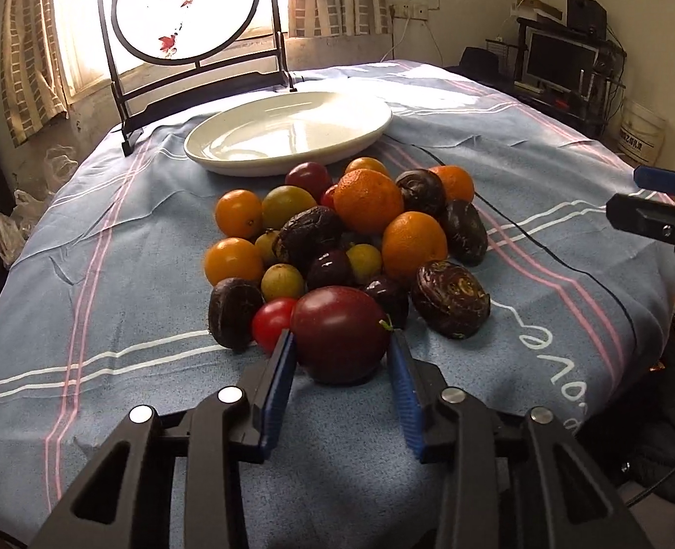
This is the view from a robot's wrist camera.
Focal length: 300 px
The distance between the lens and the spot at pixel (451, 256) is 18.4 cm.
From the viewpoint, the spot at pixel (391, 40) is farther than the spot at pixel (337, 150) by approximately 81.4 cm.
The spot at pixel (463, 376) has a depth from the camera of 11.6 cm.
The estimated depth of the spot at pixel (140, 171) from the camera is 34.2 cm.
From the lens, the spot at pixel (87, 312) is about 17.9 cm away.
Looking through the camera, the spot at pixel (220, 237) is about 22.5 cm away.
